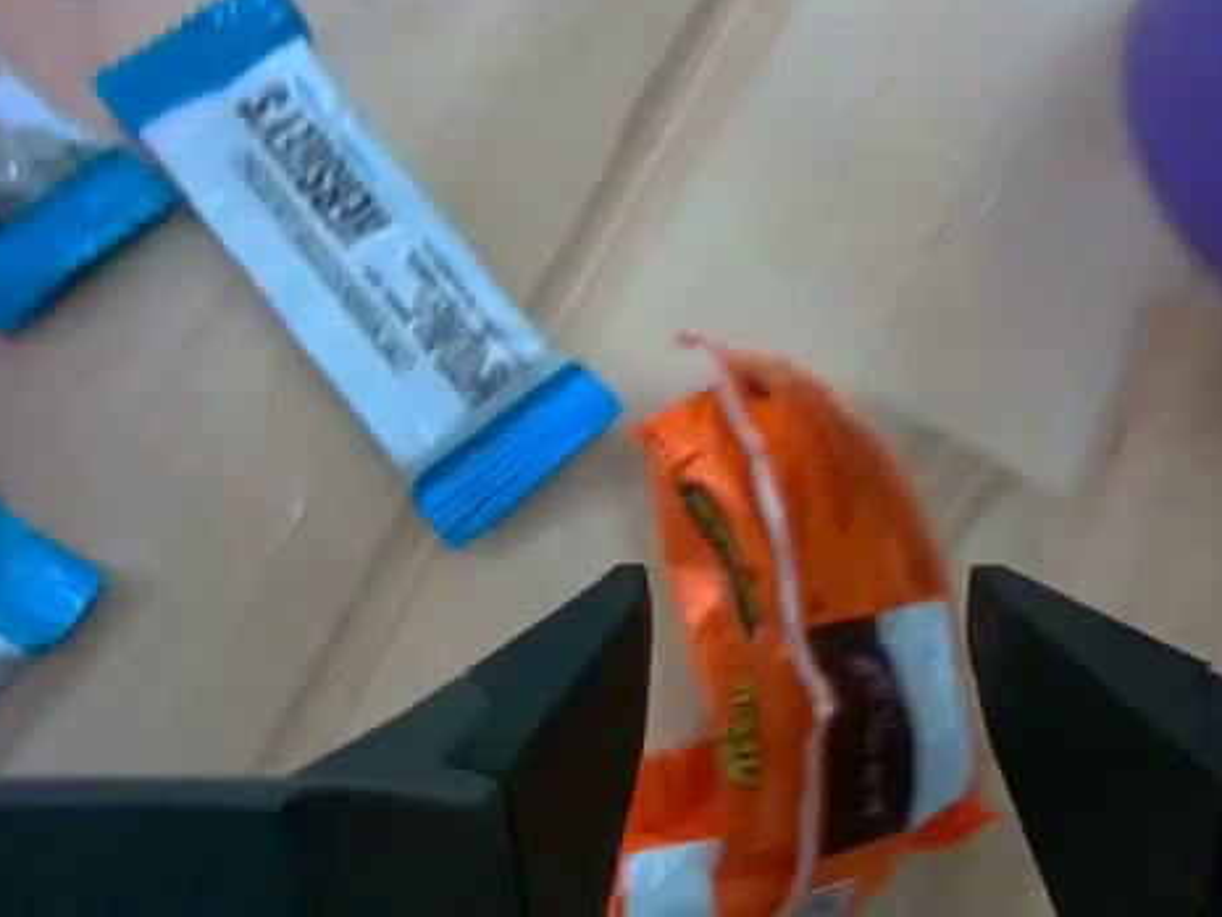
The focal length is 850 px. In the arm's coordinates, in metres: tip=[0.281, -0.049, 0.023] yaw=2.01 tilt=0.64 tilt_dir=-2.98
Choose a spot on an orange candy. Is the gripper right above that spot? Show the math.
Orange candy: at (792, 658)
Where the gripper would land: (809, 601)
Offset right in the image ≈ -0.002 m
Offset up in the image ≈ -0.007 m
Image right, in the arm's axes = (cos(yaw), sin(yaw)) = (cos(2.01), sin(2.01)) = (-0.425, 0.905)
Image up, in the arm's axes = (-sin(yaw), cos(yaw)) = (-0.905, -0.425)
Move = offset right × image right + offset up × image up = -0.002 × (-0.425, 0.905) + (-0.007) × (-0.905, -0.425) = (0.007, 0.001) m
Goal = tip + move = (0.281, -0.049) + (0.007, 0.001) = (0.288, -0.048) m
Distance to move = √(0.007² + 0.001²) = 0.007 m
Lined up (within 0.02 m)? 0.007 < 0.02, so yes
